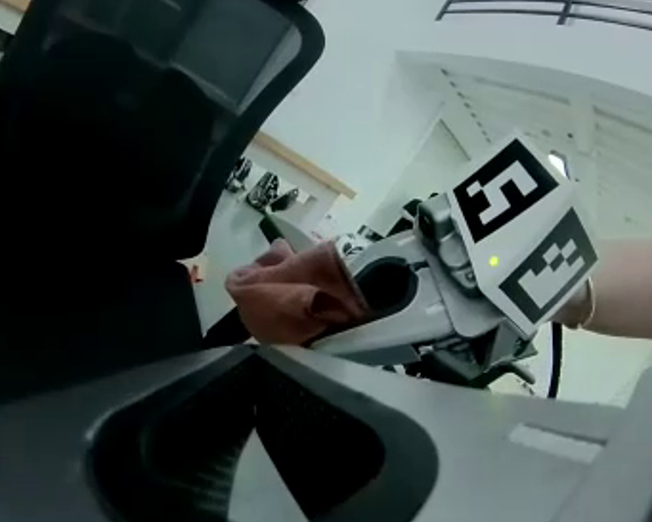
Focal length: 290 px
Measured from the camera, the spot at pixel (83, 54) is 25.9cm away.
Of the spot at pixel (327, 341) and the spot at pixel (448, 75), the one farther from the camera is the spot at pixel (448, 75).
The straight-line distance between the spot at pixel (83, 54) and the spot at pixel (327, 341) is 50.3cm.
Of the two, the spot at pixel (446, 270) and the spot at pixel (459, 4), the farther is the spot at pixel (459, 4).
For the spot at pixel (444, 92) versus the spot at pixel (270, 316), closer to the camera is the spot at pixel (270, 316).
